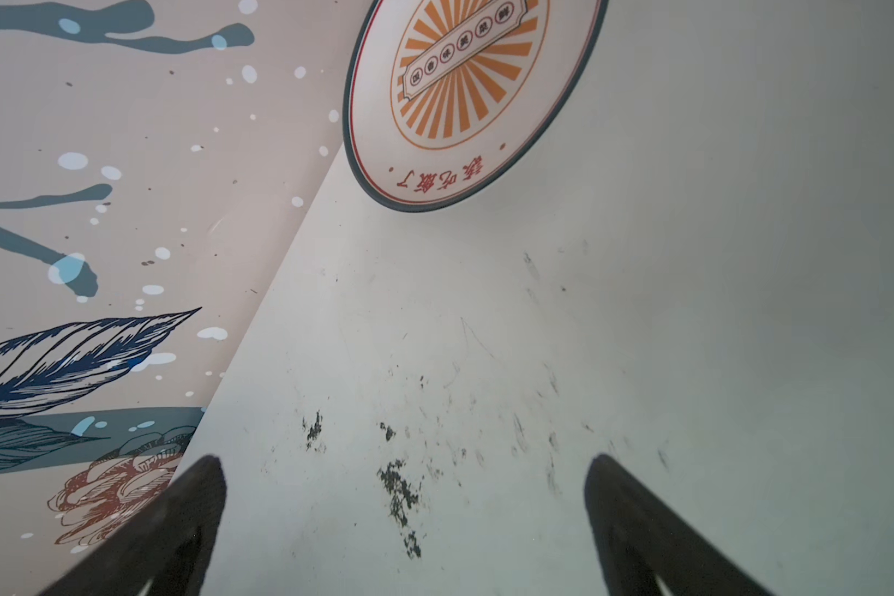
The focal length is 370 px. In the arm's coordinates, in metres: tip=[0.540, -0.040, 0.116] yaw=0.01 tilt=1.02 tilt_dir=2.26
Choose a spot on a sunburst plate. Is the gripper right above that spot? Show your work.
Sunburst plate: at (474, 78)
Spot straight below the gripper: (557, 429)
Gap right in the picture: about -0.023 m
Gap up in the picture: about 0.173 m
Picture right, in the arm's axes = (cos(yaw), sin(yaw)) = (cos(0.01), sin(0.01)) = (1.000, 0.010)
Picture up, in the arm's axes = (-sin(yaw), cos(yaw)) = (-0.010, 1.000)
Move = gap right * picture right + gap up * picture up = -0.023 * (1.000, 0.010) + 0.173 * (-0.010, 1.000) = (-0.025, 0.173) m
New position = tip + move = (0.540, -0.040) + (-0.025, 0.173) = (0.515, 0.133) m
Length of the move = sqrt((-0.025)^2 + 0.173^2) = 0.175 m
Lined up (within 0.02 m)? 0.175 >= 0.02, so no
